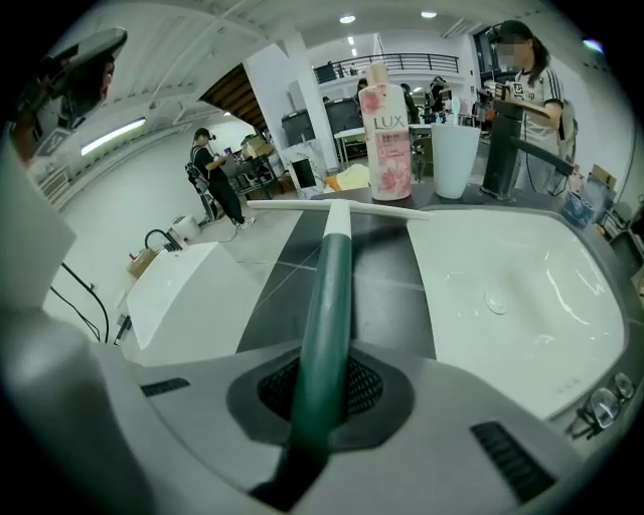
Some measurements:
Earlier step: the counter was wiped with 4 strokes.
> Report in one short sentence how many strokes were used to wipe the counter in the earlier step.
The counter was wiped with 4 strokes.
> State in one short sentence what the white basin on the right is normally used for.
It is normally used for washing hands or other things with water.
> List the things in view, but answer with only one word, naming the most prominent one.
Squeegee
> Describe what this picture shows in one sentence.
A fisheye view shows a green-handled tool with a white crossbar held in front of a dark countertop with a white sink, a pink bottle and a white cup, with people working in a large white room behind.
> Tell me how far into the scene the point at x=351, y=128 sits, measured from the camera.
About 204 centimeters
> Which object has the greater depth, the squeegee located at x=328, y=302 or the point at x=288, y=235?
The point at x=288, y=235
